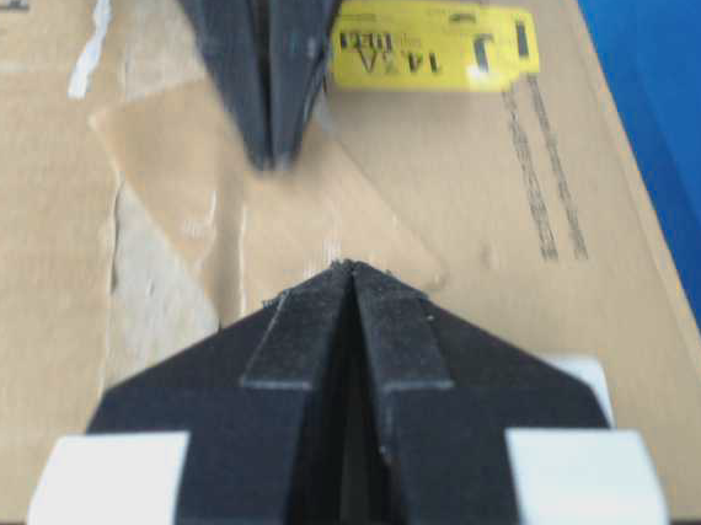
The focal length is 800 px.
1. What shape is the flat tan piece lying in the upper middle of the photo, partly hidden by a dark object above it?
It looks roughly triangular.
2. Let me check the distance from the tape at (x=215, y=189) to pixel (x=464, y=448). Roughly is fine.
123 mm
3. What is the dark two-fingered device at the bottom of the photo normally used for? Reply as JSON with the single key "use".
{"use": "gripping and picking up objects"}
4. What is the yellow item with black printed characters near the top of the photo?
a label or sticker
5. Could you check which is nearer to the camera, pixel (x=700, y=256) or the tape at (x=215, y=189)?
The tape at (x=215, y=189)
